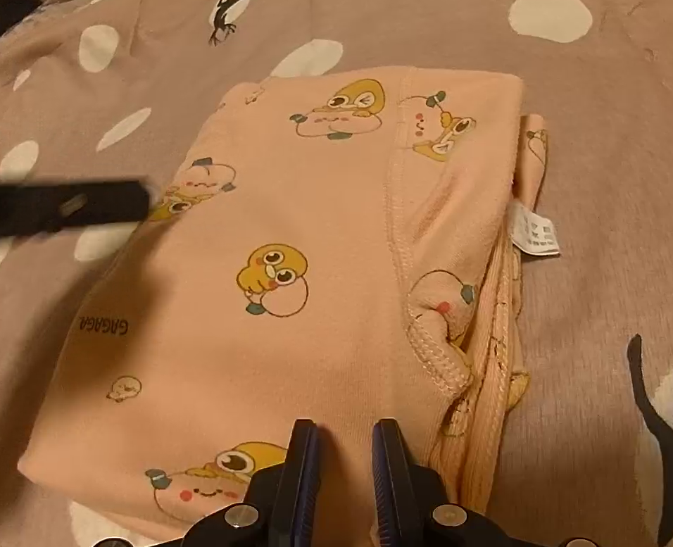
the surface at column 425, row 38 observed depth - 291 millimetres.
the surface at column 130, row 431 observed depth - 121 millimetres.
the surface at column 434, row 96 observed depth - 180 millimetres.
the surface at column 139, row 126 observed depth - 371 millimetres.
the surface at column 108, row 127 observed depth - 411 millimetres.
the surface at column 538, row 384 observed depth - 111 millimetres.
